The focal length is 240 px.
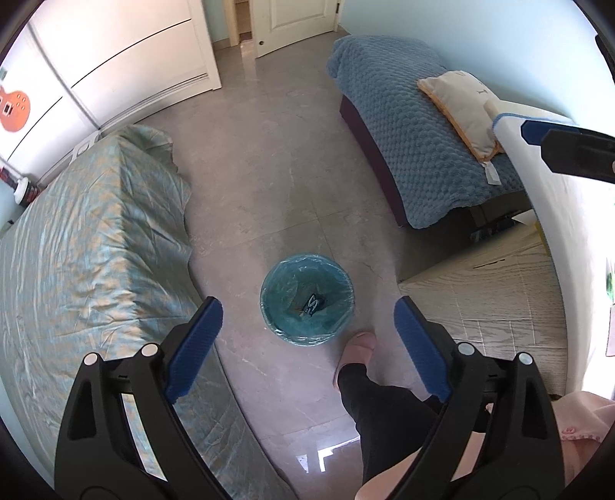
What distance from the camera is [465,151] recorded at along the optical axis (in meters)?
0.497

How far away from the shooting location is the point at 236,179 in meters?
0.943

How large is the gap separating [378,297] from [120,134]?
3.565 ft

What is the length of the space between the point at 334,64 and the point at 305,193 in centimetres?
58.2

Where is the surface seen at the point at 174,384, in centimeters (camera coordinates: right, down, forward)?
(-5.0, 5.1, 6.6)

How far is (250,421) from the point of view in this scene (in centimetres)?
72.9

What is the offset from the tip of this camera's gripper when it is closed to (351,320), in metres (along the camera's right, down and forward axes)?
(0.161, 0.246, 0.715)

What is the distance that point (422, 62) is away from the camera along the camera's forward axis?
615 millimetres

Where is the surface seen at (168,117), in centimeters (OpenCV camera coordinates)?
(-79.0, -72.4, 101.4)

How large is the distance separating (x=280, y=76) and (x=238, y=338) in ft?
4.534

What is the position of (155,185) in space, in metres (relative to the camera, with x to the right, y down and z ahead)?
(-0.505, -0.198, 0.638)

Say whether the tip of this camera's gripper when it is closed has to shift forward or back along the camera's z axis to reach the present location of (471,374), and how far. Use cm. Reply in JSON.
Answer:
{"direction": "back", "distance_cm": 7.3}

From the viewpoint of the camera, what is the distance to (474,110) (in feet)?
1.433

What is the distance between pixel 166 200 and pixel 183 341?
79.2 cm

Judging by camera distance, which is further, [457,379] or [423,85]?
[423,85]

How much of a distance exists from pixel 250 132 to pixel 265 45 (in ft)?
2.298

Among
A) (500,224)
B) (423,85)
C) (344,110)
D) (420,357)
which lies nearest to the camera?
(420,357)

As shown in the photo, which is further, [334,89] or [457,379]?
[334,89]

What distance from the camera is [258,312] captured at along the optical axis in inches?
32.68

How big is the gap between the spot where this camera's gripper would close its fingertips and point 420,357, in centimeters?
6.8

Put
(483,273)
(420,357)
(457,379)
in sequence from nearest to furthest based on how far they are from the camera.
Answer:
(457,379) → (420,357) → (483,273)

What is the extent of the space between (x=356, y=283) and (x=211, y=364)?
61.0 centimetres

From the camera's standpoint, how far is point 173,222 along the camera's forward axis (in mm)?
732

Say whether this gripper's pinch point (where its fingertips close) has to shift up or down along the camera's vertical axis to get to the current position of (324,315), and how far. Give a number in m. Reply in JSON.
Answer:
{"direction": "down", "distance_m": 0.184}

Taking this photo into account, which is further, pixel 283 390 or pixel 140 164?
pixel 283 390

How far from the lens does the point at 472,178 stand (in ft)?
1.557

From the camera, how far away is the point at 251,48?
1065mm
